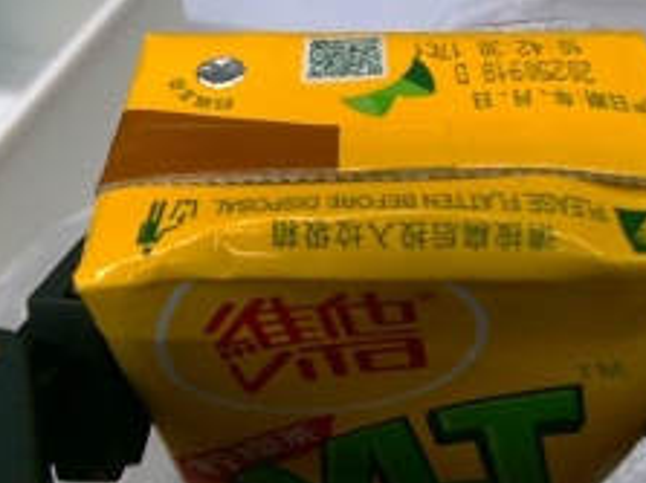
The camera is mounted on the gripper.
Q1. depth from camera for point (627, 122)
Measure in m. Roughly is fine. Answer in a sentence.
A1. I'd say 0.06 m.

Q2. Depth to point (279, 478), please. Measure in m. Roughly is fine. Tell me briefly.
A2. Somewhere near 0.08 m.

Q3. Point (606, 172) vs point (638, 7): is the first one nearer the camera?
A3. yes

Q4. What distance separates point (279, 478) from point (528, 334) (m)? Roughly is fine. Tell me briefly.
A4. Close to 0.04 m.

Q5. Depth estimate for point (528, 334), please. Measure in m. Roughly is fine. Tell me briefly.
A5. Estimated at 0.06 m.

Q6. Depth reading at point (221, 345) (m)? Roughly is fine. Answer in a sentence.
A6. That's 0.07 m.

